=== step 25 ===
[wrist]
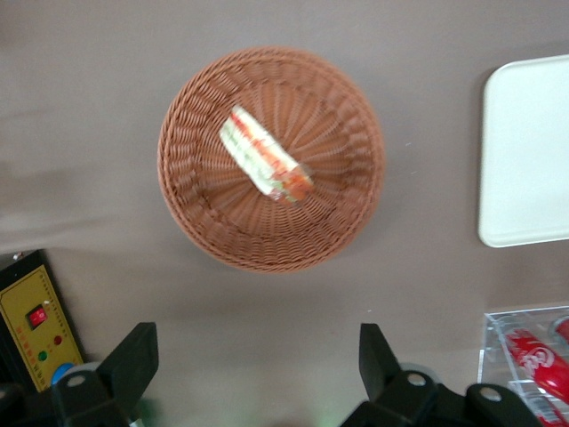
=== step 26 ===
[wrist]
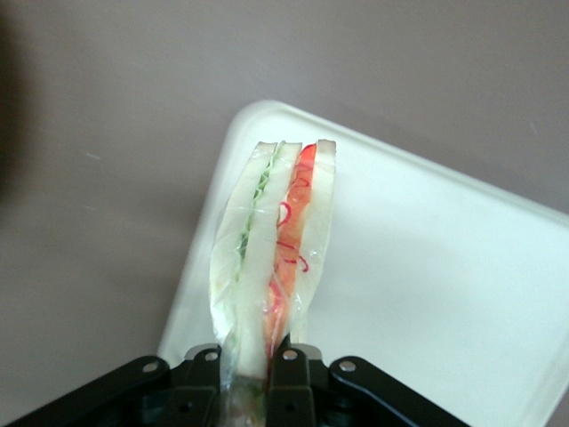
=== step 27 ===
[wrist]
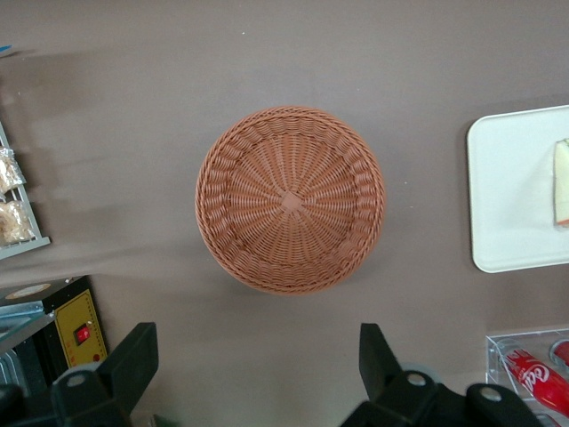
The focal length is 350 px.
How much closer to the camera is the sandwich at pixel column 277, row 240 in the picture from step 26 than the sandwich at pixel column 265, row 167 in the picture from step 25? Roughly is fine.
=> 10 inches.
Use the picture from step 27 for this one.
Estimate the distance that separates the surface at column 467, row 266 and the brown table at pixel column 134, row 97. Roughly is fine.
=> 25 inches.
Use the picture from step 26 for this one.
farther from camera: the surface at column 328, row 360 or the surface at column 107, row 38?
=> The surface at column 328, row 360.
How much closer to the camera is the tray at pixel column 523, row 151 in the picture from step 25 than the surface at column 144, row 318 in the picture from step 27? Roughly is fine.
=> 5 inches.
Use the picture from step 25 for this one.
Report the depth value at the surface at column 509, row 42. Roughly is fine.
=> 18 inches.
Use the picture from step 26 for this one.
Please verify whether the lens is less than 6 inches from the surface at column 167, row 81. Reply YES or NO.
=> NO.
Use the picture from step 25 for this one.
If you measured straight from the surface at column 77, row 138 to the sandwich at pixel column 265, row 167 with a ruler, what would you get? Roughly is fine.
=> 12 inches.
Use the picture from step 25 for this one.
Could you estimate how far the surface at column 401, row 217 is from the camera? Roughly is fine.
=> 21 inches.
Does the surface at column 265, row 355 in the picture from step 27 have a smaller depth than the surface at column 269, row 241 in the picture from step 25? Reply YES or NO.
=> NO.
